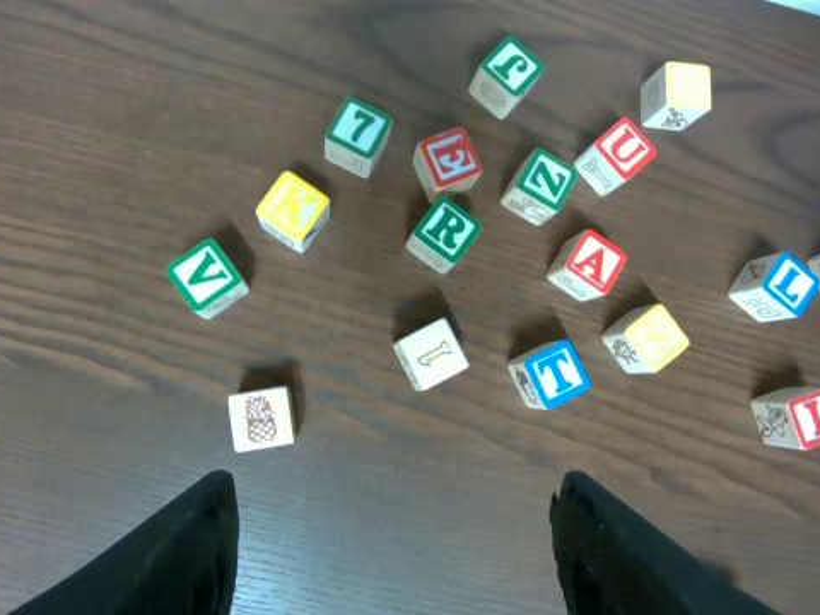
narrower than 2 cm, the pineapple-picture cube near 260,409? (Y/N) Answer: N
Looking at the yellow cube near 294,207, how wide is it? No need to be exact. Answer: around 3 cm
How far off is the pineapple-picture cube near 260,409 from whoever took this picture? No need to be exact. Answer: around 29 cm
